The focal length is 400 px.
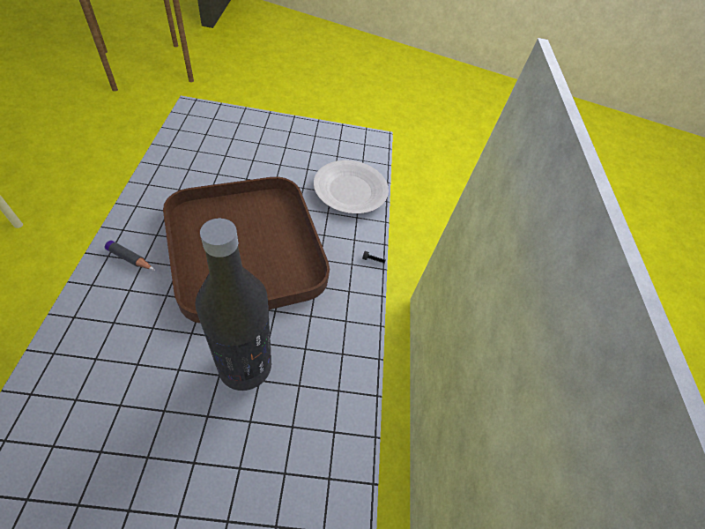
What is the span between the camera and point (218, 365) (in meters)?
0.511

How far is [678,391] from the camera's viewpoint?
0.375m

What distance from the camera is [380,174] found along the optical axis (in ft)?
2.785

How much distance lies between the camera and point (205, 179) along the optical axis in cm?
79.4

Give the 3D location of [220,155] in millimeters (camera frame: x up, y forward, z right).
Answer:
(226, 839, -273)

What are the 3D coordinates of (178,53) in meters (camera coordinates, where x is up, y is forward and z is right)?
(1.230, 2.358, -1.015)

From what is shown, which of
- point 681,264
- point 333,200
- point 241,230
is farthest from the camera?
point 681,264

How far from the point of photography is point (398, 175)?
78.55 inches

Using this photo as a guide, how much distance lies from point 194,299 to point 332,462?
0.321 metres

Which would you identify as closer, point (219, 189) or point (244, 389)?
point (244, 389)

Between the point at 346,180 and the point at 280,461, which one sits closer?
the point at 280,461

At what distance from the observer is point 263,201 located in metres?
0.777

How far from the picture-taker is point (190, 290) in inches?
25.39

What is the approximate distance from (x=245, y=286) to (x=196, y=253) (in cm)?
32.6

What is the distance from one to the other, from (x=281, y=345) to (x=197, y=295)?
0.706 feet

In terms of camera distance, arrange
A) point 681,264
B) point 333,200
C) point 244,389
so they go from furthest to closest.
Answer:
1. point 681,264
2. point 333,200
3. point 244,389

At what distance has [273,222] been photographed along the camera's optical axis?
2.460ft

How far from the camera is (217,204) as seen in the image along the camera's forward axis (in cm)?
75.6

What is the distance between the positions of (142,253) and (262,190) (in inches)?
9.63

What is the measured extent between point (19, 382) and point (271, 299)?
343 millimetres

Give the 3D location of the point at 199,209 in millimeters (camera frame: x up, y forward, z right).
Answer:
(101, 744, -281)

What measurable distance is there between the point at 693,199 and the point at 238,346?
8.847 ft

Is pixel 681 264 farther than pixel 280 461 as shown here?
Yes
